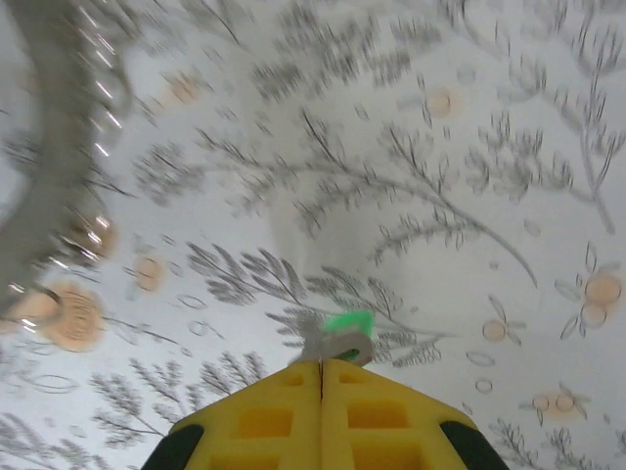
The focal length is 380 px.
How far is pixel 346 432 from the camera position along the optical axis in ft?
0.20

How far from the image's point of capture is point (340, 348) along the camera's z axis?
0.15 meters

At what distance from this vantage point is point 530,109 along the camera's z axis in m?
0.14

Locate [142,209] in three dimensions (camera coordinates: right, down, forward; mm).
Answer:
(-70, -10, 153)

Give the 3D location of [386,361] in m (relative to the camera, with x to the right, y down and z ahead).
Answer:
(0.028, 0.051, 0.152)

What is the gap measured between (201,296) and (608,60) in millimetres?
175

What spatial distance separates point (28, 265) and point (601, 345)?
23.3 cm

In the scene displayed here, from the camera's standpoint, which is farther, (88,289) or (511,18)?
(88,289)

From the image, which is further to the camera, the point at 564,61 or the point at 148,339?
the point at 148,339

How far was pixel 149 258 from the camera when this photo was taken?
15.5 centimetres

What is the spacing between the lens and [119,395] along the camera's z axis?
16.3cm

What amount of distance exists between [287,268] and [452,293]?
6.5cm

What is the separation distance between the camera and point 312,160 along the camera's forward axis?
0.15m

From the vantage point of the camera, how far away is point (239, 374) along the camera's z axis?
0.516ft

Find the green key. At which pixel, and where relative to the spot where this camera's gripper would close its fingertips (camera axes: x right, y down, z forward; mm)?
[345,335], offset (11, 4, 57)

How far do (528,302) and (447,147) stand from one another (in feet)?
0.22

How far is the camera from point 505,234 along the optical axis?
14.3 centimetres
